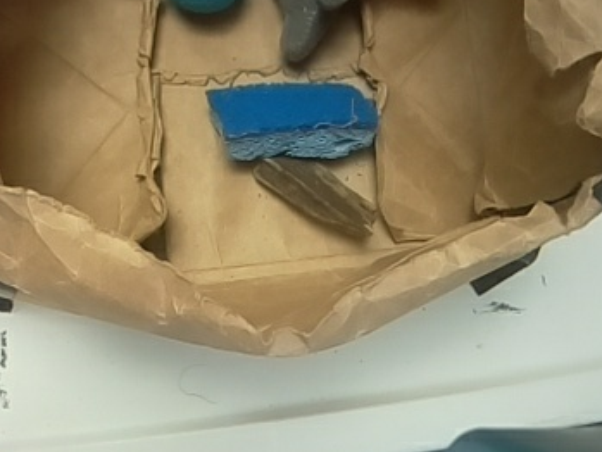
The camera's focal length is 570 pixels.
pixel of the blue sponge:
x=292, y=119
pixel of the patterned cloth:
No patterned cloth visible
